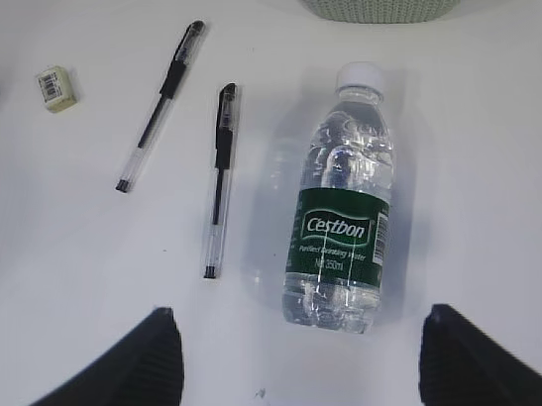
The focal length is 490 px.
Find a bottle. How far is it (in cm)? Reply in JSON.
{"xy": [341, 223], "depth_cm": 28.6}
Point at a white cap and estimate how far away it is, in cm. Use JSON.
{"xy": [365, 74], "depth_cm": 32.2}
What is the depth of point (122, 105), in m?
0.39
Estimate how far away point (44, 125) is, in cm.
39.9
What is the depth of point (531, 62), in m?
0.35
